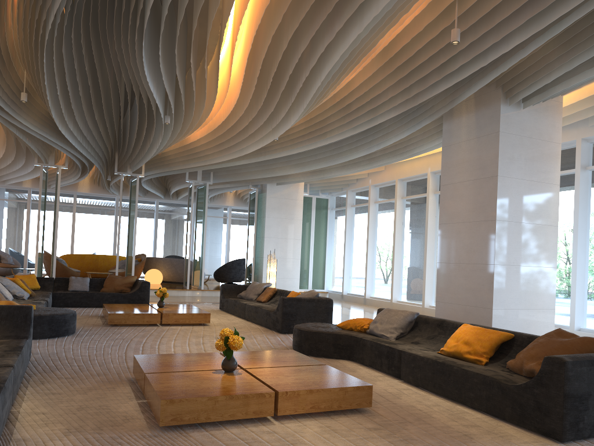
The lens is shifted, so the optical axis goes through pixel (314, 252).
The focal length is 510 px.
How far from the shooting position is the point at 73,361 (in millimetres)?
5365

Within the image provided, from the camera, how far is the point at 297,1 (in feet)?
18.7

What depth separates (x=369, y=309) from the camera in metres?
13.6

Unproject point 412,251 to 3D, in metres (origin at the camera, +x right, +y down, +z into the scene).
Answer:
(2.54, -0.04, 13.43)

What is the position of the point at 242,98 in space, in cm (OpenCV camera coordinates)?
(-133, -285, 952)

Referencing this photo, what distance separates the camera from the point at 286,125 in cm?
919

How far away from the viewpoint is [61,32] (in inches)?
309

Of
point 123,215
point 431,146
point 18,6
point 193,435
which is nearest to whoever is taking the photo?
point 193,435

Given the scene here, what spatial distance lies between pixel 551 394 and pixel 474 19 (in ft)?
12.7

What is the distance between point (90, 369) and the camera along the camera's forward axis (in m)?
5.03

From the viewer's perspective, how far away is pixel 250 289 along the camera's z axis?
11020 millimetres

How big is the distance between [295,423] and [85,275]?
16.4 metres

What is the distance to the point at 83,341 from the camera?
6623mm

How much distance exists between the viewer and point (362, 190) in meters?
15.8

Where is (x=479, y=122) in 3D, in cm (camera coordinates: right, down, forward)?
(244, -193, 763)

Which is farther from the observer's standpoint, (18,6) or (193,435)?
(18,6)

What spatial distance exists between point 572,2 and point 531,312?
172 inches

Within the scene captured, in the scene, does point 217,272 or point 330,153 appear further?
point 217,272

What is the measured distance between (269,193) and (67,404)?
12.5 m

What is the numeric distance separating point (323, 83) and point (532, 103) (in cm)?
293

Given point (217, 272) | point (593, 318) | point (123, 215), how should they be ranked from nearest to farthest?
point (593, 318)
point (217, 272)
point (123, 215)

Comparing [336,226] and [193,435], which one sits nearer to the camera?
[193,435]

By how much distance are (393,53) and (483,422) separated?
15.9 feet
